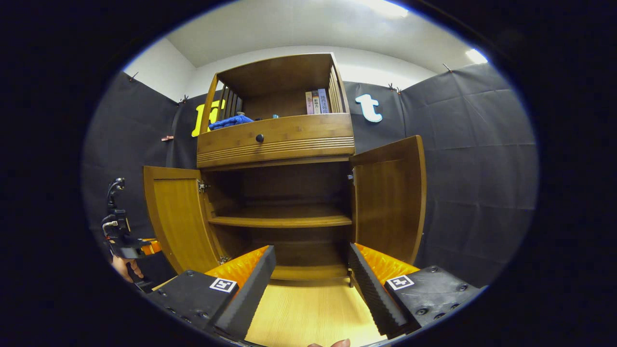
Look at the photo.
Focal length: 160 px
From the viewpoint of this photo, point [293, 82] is 721 mm away.
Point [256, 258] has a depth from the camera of 116 mm.
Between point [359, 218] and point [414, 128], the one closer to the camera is point [359, 218].
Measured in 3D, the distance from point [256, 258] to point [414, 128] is 1311 mm.
